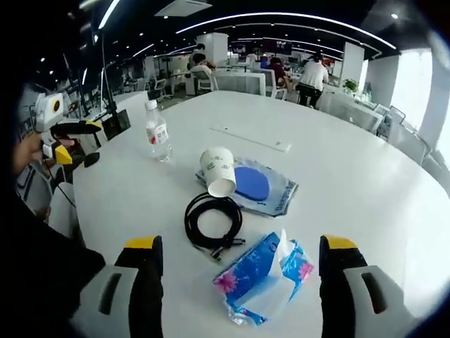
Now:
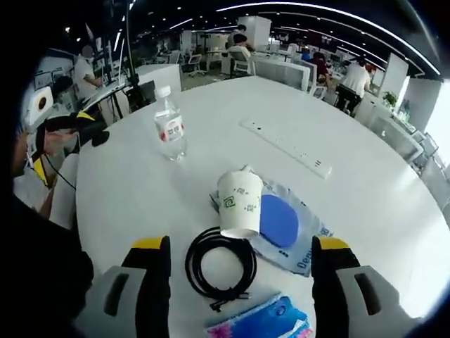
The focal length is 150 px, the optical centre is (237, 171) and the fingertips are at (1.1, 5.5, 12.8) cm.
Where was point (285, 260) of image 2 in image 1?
[264, 207]
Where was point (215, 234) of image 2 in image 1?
[205, 198]
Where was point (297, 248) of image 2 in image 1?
[271, 199]
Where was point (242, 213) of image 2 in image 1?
[220, 170]
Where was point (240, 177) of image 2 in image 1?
[215, 149]
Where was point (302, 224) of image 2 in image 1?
[271, 181]
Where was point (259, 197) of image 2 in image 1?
[231, 163]
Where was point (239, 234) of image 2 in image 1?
[222, 190]
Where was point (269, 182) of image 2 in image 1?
[238, 159]
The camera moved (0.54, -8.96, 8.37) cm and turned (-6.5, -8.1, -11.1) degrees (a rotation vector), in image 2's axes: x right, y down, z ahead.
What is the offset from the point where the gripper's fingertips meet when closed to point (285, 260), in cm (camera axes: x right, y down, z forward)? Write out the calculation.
In image 1: (264, 207)
Lens distortion: too large to triangulate
Depth ≈ 20.1 cm
Right of the camera ≈ 7.7 cm
Down from the camera ≈ 14.2 cm
From the fingertips = (right, down, depth) − fingertips = (7.7, 14.2, 20.1) − (1.1, 5.5, 12.8) = (6.6, 8.7, 7.3) cm
If I closed now, would that point be between the fingertips? no
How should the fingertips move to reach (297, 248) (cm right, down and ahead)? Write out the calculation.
In image 1: (271, 199)
Lens distortion: too large to triangulate
Depth ≈ 21.2 cm
Right of the camera ≈ 9.9 cm
Down from the camera ≈ 12.9 cm
From the fingertips = (right, down, depth) − fingertips = (9.9, 12.9, 21.2) − (1.1, 5.5, 12.8) = (8.8, 7.4, 8.4) cm
If I closed now, would that point be between the fingertips? no
